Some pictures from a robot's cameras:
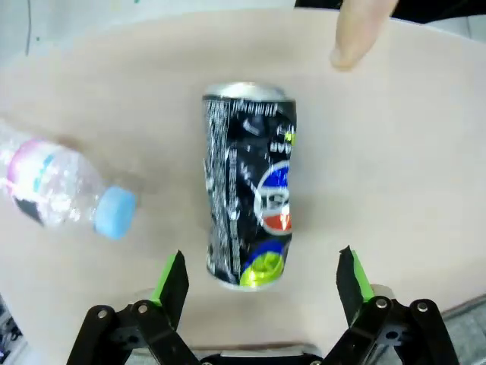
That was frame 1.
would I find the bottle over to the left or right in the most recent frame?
left

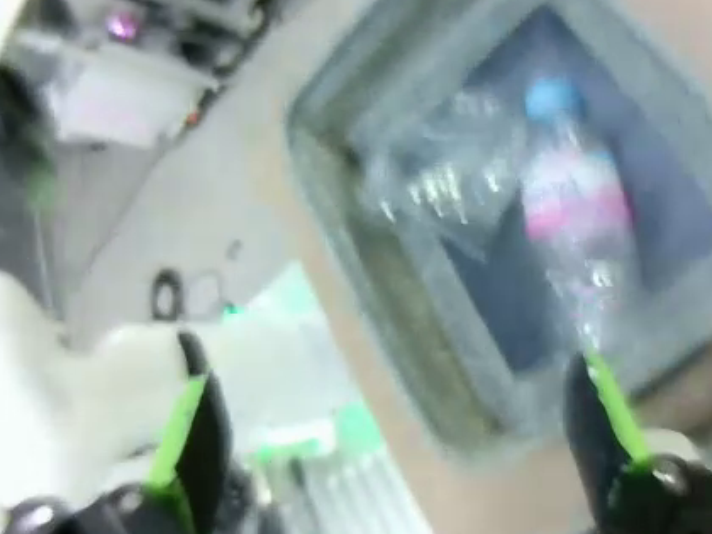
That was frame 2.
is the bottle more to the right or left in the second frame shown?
right

